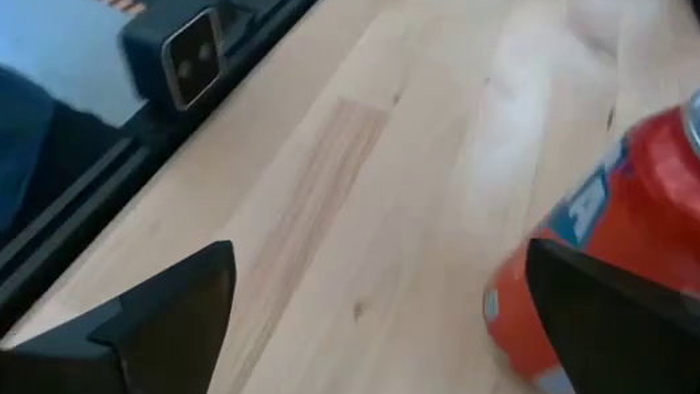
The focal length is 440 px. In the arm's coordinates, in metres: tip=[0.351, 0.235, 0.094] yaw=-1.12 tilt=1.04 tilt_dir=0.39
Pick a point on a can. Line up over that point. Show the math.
Can: pixel (663, 215)
Where the gripper would land: (338, 374)
Gap right in the picture ≈ 0.075 m
Gap up in the picture ≈ 0.013 m
Picture right, in the arm's axes = (cos(yaw), sin(yaw)) = (cos(-1.12), sin(-1.12)) = (0.436, -0.900)
Picture up, in the arm's axes = (-sin(yaw), cos(yaw)) = (0.900, 0.436)
Move = gap right * picture right + gap up * picture up = 0.075 * (0.436, -0.900) + 0.013 * (0.900, 0.436) = (0.044, -0.062) m
Target = tip + move = (0.351, 0.235) + (0.044, -0.062) = (0.395, 0.173) m
Length of the move = sqrt(0.044^2 + (-0.062)^2) = 0.076 m
Lined up to begin with (within 0.02 m)? 0.076 >= 0.02, so no
